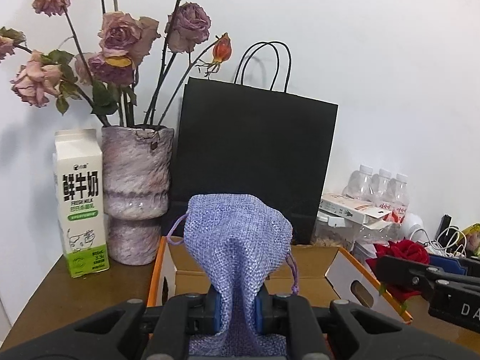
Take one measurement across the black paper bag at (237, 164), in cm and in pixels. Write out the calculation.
Actual size ≈ 25.1 cm
Edge pixels: (175, 154), (324, 180)
Apparent size = √((324 − 175)² + (180 − 154)²) = 151 px
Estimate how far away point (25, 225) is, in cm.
49.1
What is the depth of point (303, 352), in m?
0.062
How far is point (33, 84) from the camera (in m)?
0.216
